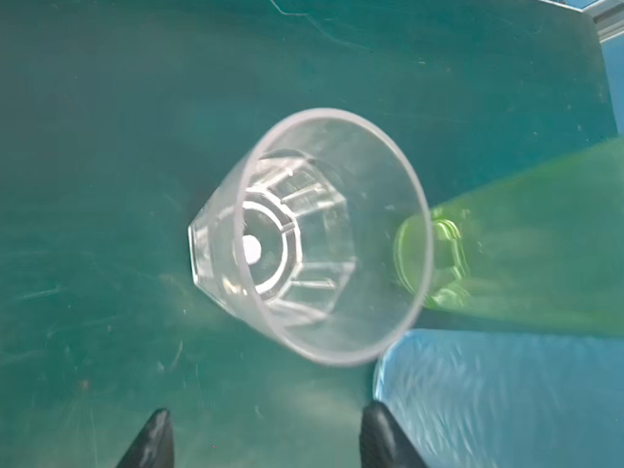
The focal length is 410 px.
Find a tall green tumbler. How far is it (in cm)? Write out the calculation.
Pixel: (606, 243)
Opposite edges: (592, 334), (605, 143)
Span in the image = √((605 − 592)² + (334 − 143)²) = 191 px
Real span ≈ 7.6 cm
Depth = focal length × real span / span in the image = 410 × 7.6 / 191 = 16.3 cm
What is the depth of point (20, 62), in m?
0.19
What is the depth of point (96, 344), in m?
0.18
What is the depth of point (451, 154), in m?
0.30
